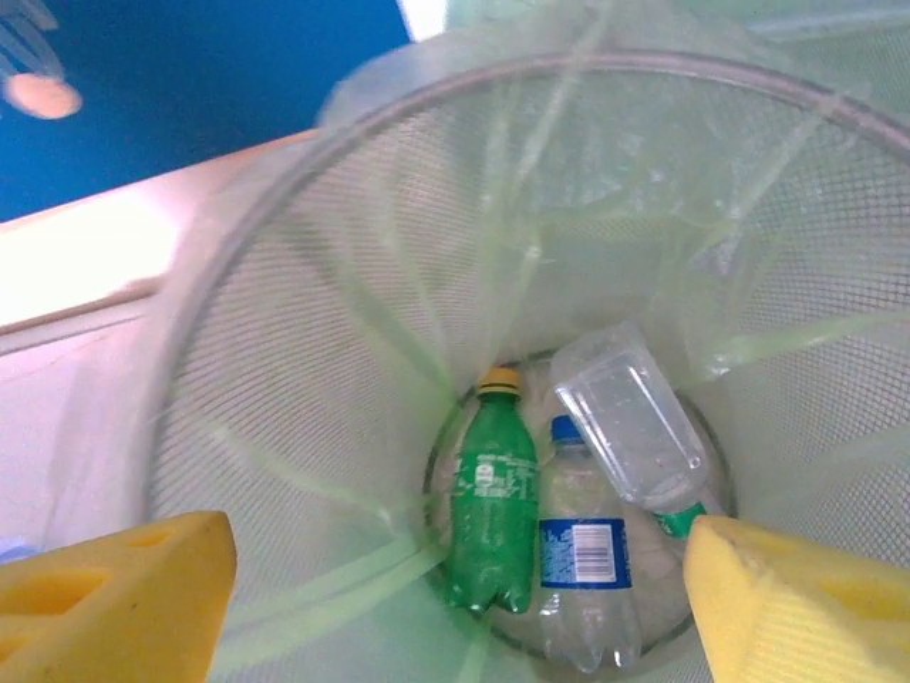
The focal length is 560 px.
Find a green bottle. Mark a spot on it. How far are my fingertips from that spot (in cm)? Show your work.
Where the fingertips would meet: pixel (460, 541), depth ≈ 9.4 cm
Green bottle: pixel (494, 494), depth ≈ 35.6 cm
Forward = object depth - fingertip depth = 35.6 - 9.4 = 26.2 cm
Right of the fingertips ≈ 2.5 cm
Down from the fingertips ≈ 6.4 cm
Distance = sqrt(forward^2 + right^2 + down^2) = sqrt(26.2^2 + 2.5^2 + 6.4^2) = 27.1 cm
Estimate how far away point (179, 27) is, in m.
0.311
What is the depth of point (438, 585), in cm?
36.2
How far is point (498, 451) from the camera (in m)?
0.366
